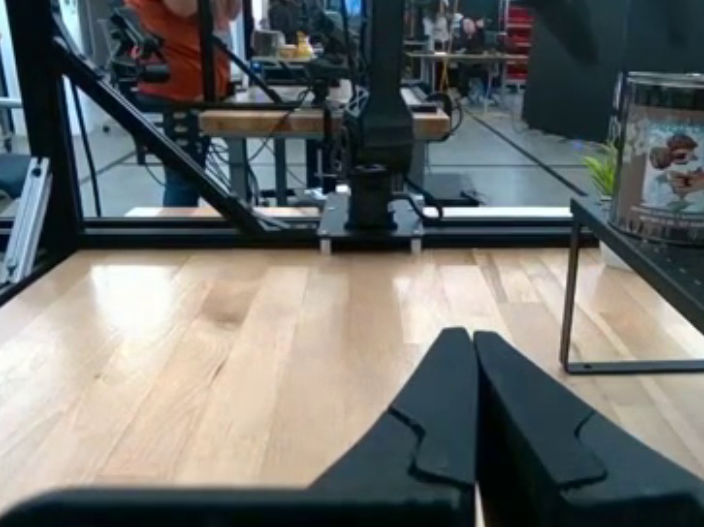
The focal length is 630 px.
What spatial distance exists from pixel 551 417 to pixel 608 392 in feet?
1.379

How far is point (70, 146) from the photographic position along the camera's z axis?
2.451 ft

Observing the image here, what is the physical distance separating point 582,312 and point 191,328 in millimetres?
359

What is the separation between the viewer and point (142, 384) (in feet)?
1.585

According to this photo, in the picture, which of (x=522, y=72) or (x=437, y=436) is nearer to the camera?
(x=437, y=436)

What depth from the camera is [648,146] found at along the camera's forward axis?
0.343 meters

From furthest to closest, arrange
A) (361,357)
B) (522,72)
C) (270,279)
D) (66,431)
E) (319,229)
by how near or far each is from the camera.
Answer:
(522,72) > (319,229) > (270,279) > (361,357) > (66,431)

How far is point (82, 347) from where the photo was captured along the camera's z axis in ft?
1.772

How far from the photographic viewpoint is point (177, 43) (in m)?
1.879

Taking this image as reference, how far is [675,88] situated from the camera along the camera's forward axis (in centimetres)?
32.4

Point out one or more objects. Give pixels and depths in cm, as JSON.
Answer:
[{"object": "person", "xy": [189, 28], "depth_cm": 185.6}]

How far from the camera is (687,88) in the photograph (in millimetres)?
321

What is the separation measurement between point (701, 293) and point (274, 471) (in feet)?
0.845

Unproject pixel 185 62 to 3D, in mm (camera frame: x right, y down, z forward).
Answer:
(-486, -592, 1907)

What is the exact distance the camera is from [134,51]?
6.363 feet

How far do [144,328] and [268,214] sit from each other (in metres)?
0.279

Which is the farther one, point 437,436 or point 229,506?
point 437,436

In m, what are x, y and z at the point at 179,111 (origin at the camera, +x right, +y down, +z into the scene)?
(-0.511, -0.457, 1.945)
